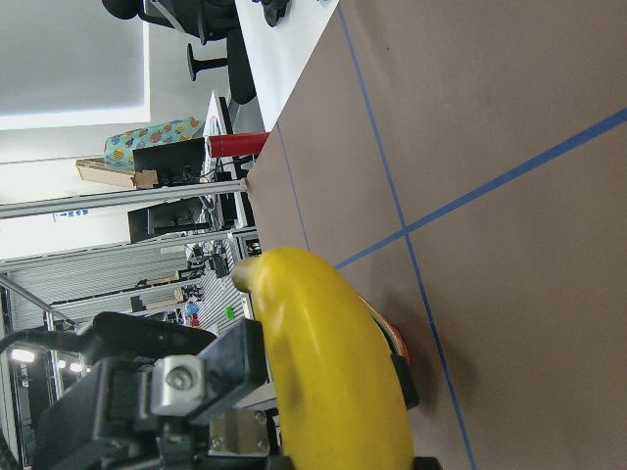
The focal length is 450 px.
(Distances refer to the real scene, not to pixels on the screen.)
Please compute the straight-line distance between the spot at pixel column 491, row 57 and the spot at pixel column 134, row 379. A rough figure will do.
47 cm
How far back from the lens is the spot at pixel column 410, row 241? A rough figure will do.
67 cm
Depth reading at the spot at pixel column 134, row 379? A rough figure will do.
17 cm
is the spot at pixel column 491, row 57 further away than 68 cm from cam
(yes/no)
no
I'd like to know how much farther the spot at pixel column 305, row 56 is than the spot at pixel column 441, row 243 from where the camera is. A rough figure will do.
53 cm
